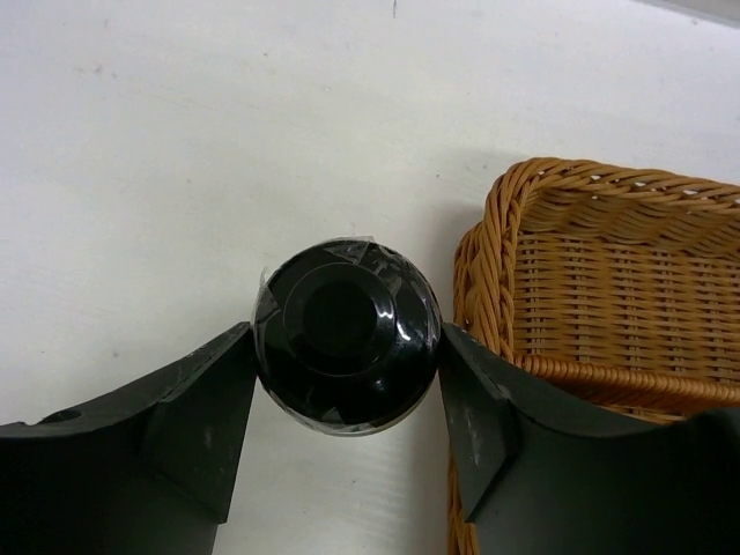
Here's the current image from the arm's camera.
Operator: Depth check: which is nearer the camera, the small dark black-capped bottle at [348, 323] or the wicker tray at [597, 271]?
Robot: the small dark black-capped bottle
